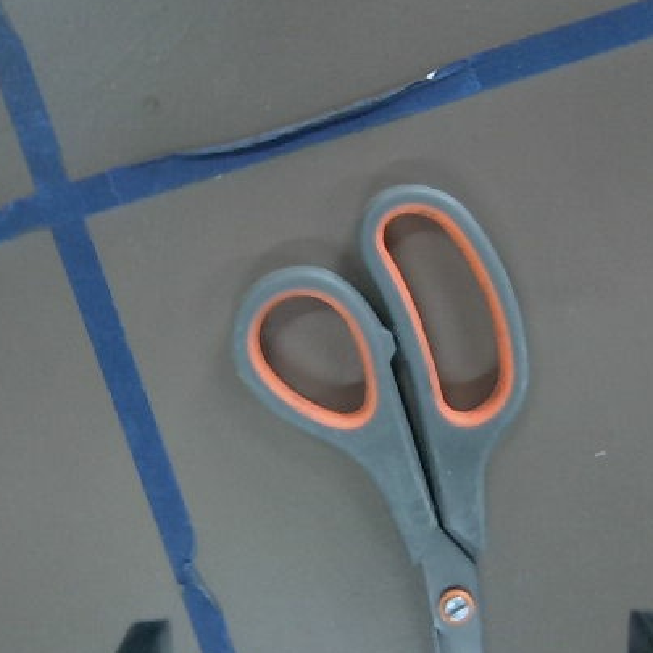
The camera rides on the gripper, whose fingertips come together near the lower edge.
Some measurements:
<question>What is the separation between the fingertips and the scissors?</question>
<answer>6.1cm in a straight line.</answer>
